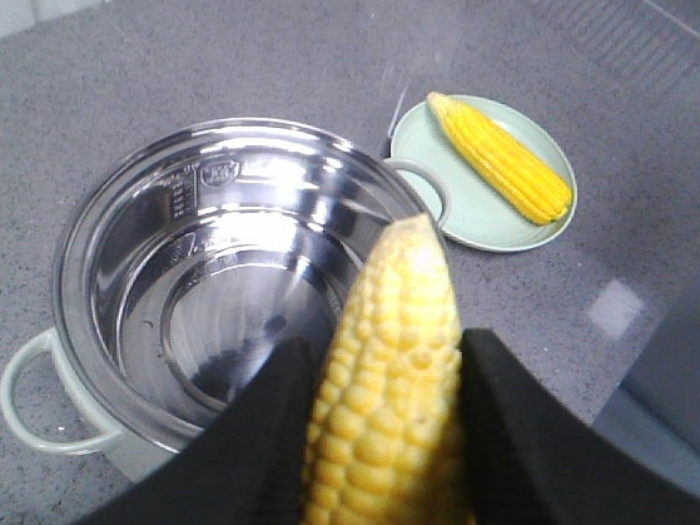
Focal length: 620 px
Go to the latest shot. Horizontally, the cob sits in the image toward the right.
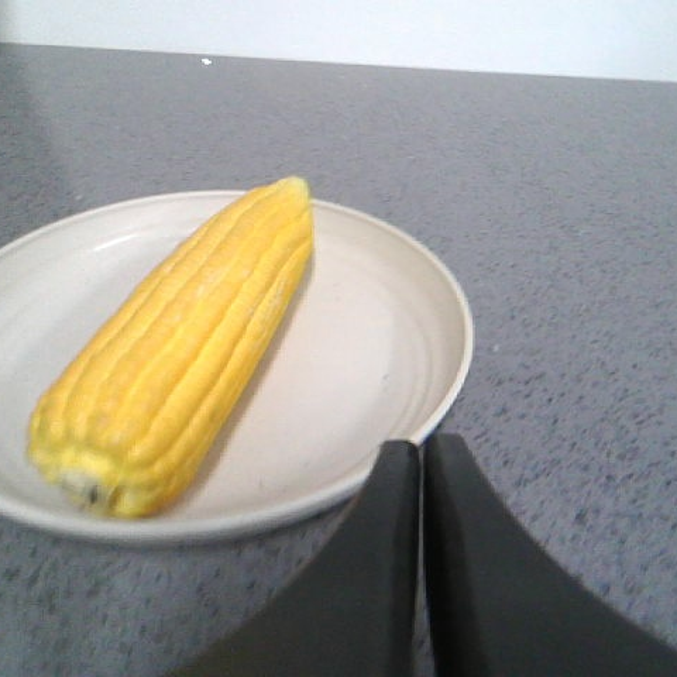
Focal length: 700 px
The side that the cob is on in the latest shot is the left.
